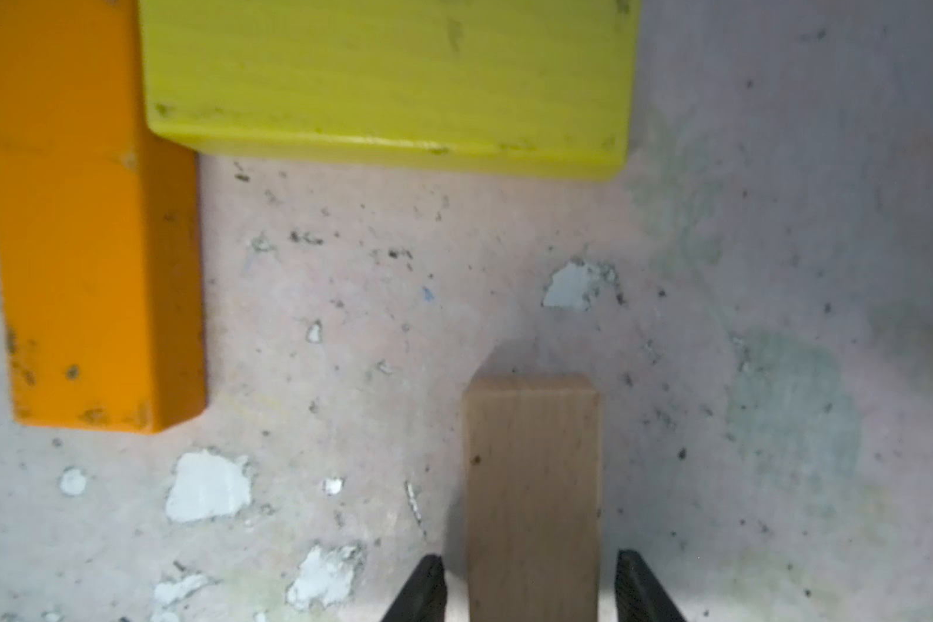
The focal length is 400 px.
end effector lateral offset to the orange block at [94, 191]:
8 cm to the left
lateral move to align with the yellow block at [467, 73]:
1 cm to the left
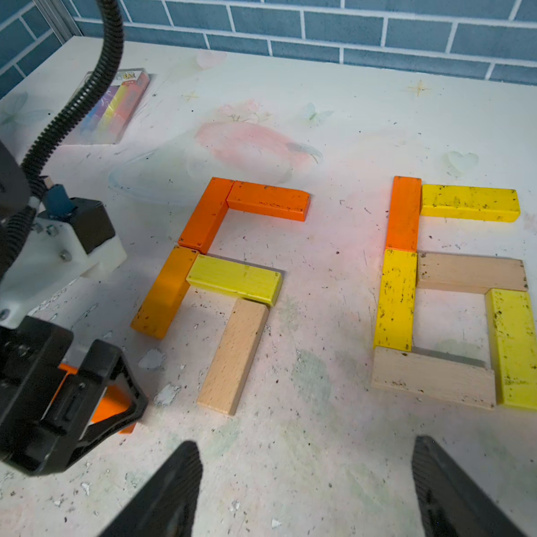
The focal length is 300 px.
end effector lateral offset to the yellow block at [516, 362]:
17 cm to the right
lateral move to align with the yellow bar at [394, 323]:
8 cm to the right
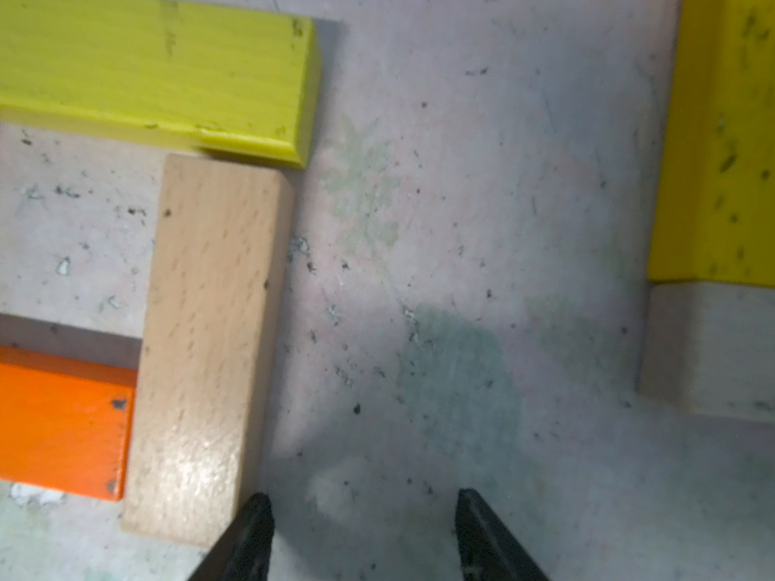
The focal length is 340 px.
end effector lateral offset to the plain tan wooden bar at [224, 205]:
3 cm to the left
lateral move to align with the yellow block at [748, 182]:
9 cm to the right
